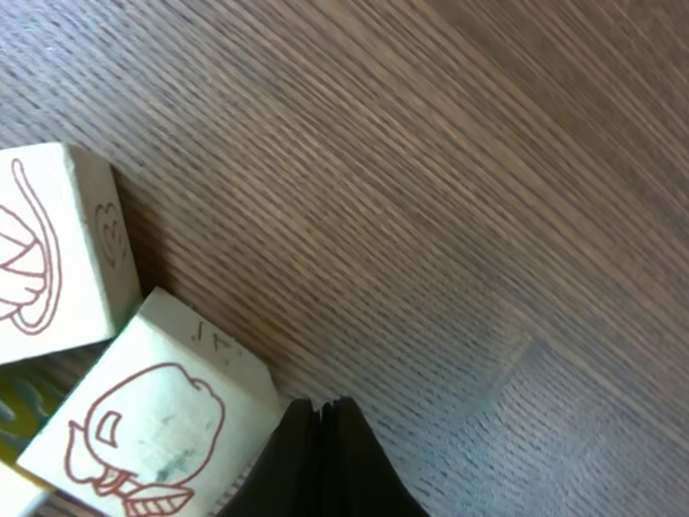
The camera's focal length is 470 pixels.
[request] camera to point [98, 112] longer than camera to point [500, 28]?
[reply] no
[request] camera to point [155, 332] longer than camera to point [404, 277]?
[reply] no
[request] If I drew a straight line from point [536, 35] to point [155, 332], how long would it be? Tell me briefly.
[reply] About 0.11 m.
